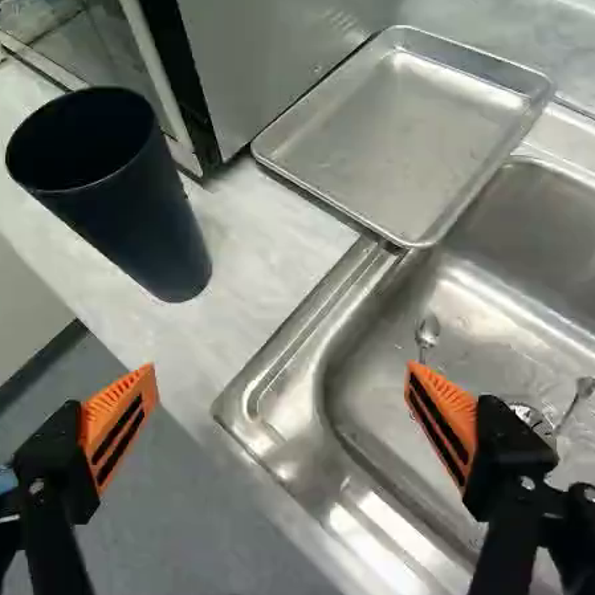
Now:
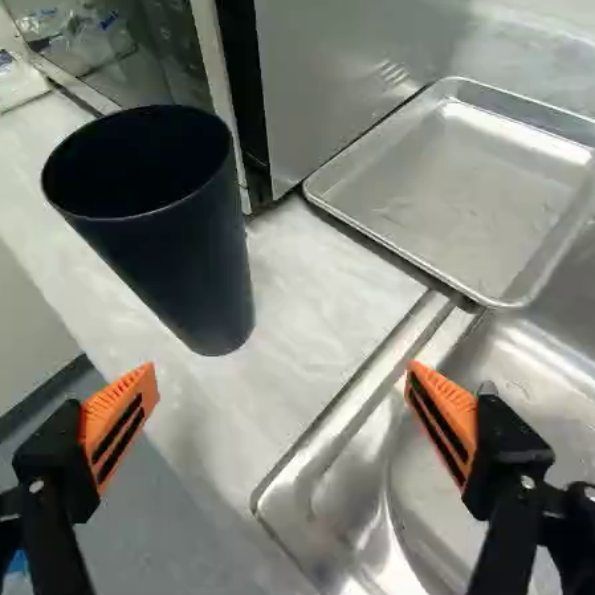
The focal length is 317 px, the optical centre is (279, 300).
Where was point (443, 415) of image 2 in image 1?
on the gripper
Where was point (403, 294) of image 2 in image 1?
[339, 241]
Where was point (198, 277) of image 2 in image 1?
[144, 233]
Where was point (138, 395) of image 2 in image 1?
on the gripper
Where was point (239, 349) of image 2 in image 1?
[198, 295]
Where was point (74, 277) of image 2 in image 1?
[51, 242]
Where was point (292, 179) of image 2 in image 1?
[240, 140]
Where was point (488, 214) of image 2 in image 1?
[419, 163]
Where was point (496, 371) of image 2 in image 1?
[437, 307]
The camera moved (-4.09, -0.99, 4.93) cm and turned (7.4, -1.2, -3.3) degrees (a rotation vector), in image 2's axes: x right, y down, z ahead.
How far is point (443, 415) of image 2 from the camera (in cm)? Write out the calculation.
Match in image 1: it moves with the camera, so can't triangulate
Depth ≈ 13.9 cm
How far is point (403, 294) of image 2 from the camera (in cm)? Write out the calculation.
Match in image 1: (339, 241)
Lens distortion: small
With the camera's turn undone = (339, 241) rotated by (-7.4, 1.2, 3.3) degrees = (347, 286)
Parallax in x = 347 − 403 = -56 px
Pixels from centre = 347 − 279 = 68 px
Depth = (focal length × move right − pixels from centre × move ahead) ÷ parallax = (317 × (-4.09) − 68 × 4.93) ÷ (-56) = (-1296.53 − 335.24) ÷ (-56) = -1631.77 ÷ (-56) = 29.1 cm
